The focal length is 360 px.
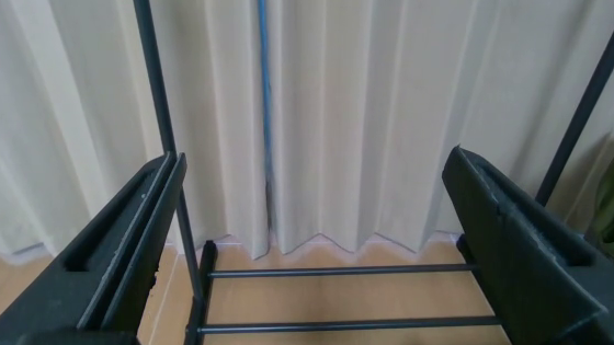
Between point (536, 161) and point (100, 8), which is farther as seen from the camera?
point (536, 161)

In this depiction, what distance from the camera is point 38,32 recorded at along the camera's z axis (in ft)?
2.30

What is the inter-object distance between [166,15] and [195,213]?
504 mm

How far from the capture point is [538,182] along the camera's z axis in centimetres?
96.6

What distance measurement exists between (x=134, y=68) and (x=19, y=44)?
245mm

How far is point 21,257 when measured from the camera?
3.276 ft

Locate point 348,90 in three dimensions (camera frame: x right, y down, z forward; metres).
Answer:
(0.091, -0.186, 0.810)

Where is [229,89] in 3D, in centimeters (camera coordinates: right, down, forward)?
(-17.5, -18.9, 80.1)

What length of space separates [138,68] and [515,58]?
0.83 meters

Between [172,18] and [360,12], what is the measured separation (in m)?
0.38

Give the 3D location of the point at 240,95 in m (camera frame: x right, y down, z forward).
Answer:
(-0.148, -0.172, 0.791)

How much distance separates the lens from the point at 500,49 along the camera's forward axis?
81.0 centimetres

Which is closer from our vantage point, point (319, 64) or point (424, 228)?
point (319, 64)

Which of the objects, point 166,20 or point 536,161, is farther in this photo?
point 536,161

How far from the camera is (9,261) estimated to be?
3.267ft

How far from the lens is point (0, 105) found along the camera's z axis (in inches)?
29.96

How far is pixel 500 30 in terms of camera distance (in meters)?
0.79

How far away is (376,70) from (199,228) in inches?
24.94

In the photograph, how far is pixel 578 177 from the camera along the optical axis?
3.065ft

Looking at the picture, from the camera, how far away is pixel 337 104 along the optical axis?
841 millimetres

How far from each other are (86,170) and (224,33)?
1.667ft
